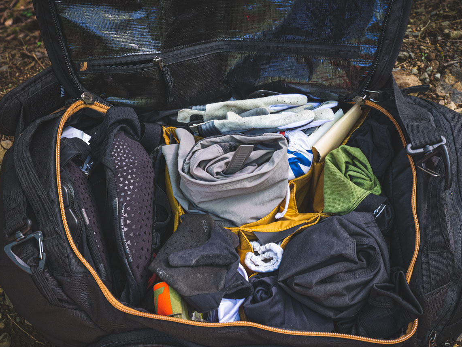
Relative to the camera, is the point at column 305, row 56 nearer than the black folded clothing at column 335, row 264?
No
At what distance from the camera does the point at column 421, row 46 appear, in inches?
Approximately 35.5 inches
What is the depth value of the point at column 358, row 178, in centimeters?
Approximately 64.1 centimeters
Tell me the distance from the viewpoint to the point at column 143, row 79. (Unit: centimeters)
Approximately 67.4 centimeters
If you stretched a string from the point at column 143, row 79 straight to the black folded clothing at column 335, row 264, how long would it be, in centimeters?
Approximately 40.4 centimeters
